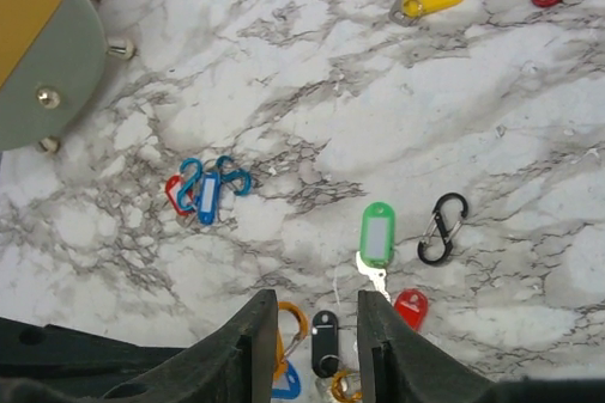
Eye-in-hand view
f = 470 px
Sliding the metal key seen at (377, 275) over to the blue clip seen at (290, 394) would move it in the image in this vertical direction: down.
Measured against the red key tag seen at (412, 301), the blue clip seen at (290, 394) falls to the left in the image.
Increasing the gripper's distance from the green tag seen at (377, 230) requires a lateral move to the left.
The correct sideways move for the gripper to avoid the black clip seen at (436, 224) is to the left.
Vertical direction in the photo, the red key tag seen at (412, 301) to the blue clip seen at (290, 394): down.
